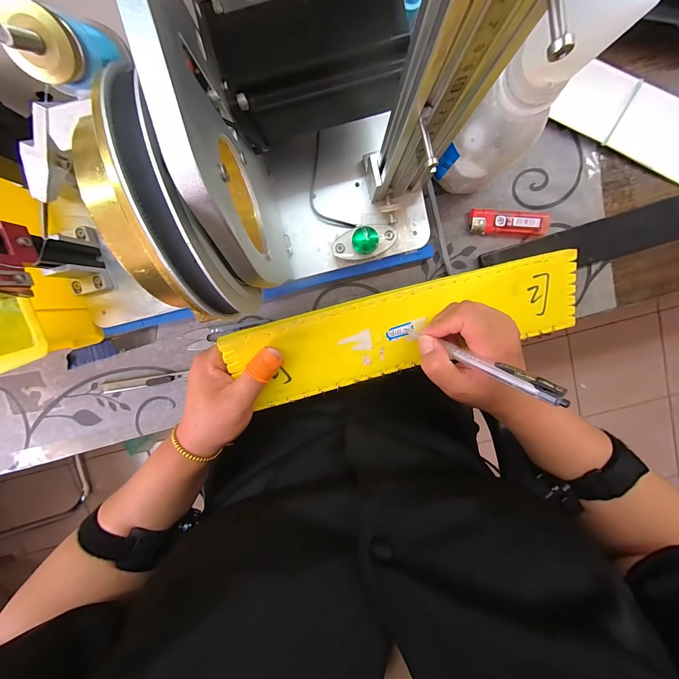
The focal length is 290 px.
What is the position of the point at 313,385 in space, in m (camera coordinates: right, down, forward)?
(-0.026, 0.046, 0.292)

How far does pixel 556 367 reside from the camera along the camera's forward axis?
39.18 inches

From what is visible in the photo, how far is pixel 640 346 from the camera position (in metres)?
0.968

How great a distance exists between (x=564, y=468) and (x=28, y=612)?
492 mm

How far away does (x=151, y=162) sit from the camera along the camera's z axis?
10.2cm

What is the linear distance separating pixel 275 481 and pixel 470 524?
6.26 inches

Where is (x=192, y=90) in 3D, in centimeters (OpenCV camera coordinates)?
(-5.9, -10.0, 11.8)

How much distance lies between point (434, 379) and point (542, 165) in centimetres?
25.2

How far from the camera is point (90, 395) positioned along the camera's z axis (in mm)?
341

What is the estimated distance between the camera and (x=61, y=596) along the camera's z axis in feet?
0.818

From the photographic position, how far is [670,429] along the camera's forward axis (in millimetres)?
1006

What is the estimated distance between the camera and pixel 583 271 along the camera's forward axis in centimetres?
31.5

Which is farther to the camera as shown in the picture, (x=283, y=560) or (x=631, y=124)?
(x=631, y=124)

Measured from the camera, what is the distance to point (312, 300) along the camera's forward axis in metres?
0.322

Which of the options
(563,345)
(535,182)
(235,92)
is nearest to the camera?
(235,92)

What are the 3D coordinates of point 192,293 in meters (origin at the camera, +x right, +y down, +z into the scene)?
(-0.067, -0.021, 0.133)

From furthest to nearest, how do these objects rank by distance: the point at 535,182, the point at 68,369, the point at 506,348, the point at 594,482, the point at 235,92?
the point at 68,369 → the point at 535,182 → the point at 594,482 → the point at 506,348 → the point at 235,92

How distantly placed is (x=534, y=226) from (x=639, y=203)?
11.6 centimetres

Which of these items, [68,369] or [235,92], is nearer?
[235,92]

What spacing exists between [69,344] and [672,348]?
5.006 ft

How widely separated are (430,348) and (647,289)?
272 mm

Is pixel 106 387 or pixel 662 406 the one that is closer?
pixel 106 387

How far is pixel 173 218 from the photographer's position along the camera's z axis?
0.109 meters
